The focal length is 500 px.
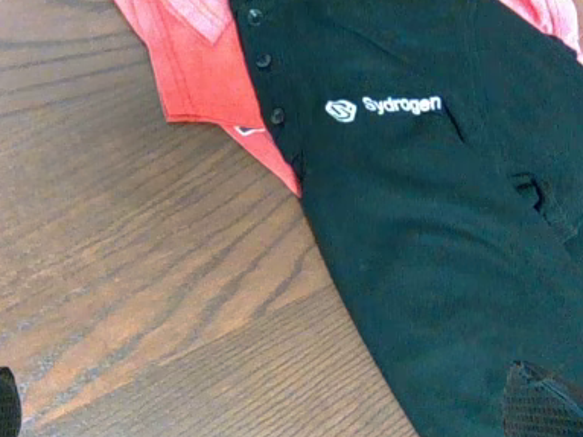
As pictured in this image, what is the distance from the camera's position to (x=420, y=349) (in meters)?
0.322

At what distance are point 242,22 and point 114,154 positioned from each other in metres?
0.136

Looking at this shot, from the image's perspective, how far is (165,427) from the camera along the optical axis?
285 millimetres

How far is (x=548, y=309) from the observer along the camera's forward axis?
1.134 ft

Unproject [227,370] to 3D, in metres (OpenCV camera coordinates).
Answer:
(-0.040, 0.095, 0.303)

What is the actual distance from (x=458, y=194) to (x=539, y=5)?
20.1 centimetres

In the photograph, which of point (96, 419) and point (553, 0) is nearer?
point (96, 419)

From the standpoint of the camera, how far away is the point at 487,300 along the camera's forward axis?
337 millimetres

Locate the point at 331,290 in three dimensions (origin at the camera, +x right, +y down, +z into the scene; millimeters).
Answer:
(26, 48, 333)

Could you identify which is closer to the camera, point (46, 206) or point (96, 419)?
point (96, 419)

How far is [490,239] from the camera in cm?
34.7

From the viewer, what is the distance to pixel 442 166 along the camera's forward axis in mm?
355

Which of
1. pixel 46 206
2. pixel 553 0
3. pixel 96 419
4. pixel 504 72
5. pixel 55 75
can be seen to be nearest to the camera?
pixel 96 419

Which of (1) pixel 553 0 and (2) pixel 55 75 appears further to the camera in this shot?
(1) pixel 553 0

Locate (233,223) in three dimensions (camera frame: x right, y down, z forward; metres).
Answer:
(-0.040, 0.003, 0.333)

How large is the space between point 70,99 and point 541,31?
372 mm

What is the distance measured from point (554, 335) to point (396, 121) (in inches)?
7.10

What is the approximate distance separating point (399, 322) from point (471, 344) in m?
0.049

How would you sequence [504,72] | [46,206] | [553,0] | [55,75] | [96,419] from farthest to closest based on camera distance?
1. [553,0]
2. [504,72]
3. [55,75]
4. [46,206]
5. [96,419]

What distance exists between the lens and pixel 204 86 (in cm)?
35.4

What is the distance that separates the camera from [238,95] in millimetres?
356

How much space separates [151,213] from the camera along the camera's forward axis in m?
0.323

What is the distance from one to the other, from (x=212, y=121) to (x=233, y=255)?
0.098m
